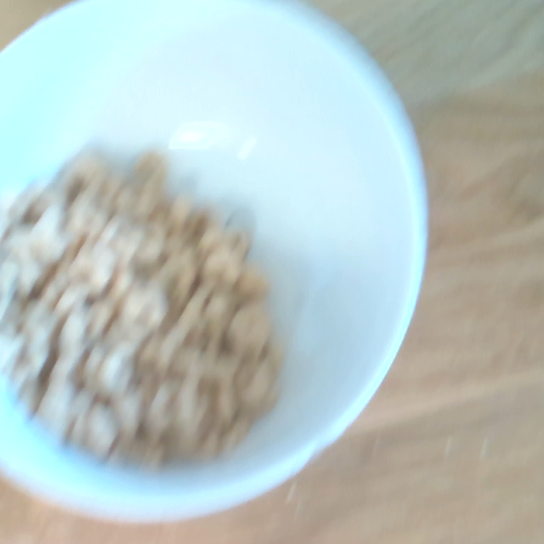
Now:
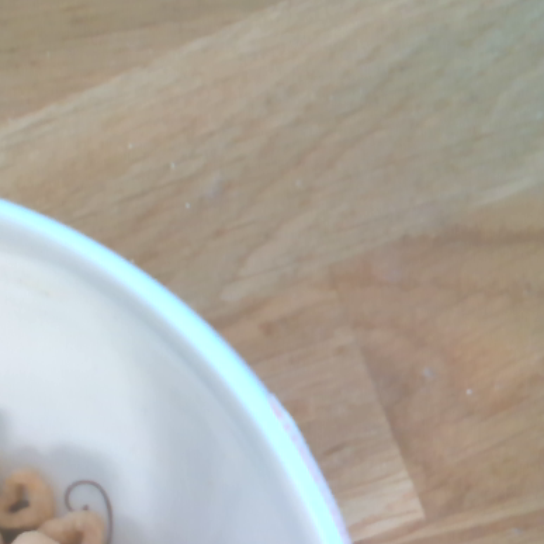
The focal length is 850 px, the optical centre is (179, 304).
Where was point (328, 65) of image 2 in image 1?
[386, 9]
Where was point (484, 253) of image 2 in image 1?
[461, 116]
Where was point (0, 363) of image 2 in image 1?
[194, 143]
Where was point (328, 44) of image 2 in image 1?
out of view
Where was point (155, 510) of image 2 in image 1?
[272, 231]
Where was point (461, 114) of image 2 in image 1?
[456, 43]
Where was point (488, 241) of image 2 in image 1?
[464, 109]
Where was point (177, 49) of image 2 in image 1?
out of view
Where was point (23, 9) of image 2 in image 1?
out of view
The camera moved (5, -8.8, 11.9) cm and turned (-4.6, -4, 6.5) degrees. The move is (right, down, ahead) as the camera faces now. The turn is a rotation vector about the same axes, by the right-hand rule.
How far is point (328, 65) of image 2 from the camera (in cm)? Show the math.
In image 1: (386, 9)
Lens distortion: small
Corrected for the turn = (386, 9) rotated by (4.6, 4, -6.5) degrees = (417, -103)
Disparity in y = -103 − 65 = -168 px
Pixels from centre = -103 − 304 = -407 px
Depth = (focal length × move down − pixels from centre × move ahead) / disparity = (850 × (-8.8) − (-407) × 11.9) / (-168) = (-7480 − (-4843.3)) / (-168) = -2636.7 / (-168) = 15.7 cm
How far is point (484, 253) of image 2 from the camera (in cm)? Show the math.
In image 1: (461, 116)
Lens distortion: small
Corrected for the turn = (461, 116) rotated by (4.6, 4, -6.5) degrees = (507, 1)
Disparity in y = 1 − 253 = -252 px
Pixels from centre = 1 − 304 = -303 px
Depth = (focal length × move down − pixels from centre × move ahead) / disparity = (850 × (-8.8) − (-303) × 11.9) / (-252) = (-7480 − (-3605.7)) / (-252) = -3874.3 / (-252) = 15.4 cm
